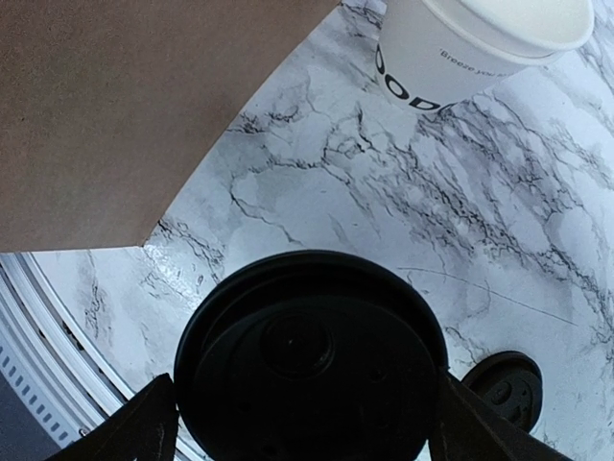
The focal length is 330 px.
Camera-to-spot at column 379, row 72 range in millimeters? Roughly is fine. Answer in JSON. Answer: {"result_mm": 190}
How much distance separates the camera from the takeout coffee at column 311, row 355 in millimeters? Roughly is fine. Answer in JSON. Answer: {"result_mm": 84}
the depth at the spot at column 460, row 293 in millimeters? Roughly is fine. Answer in JSON. Answer: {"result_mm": 205}
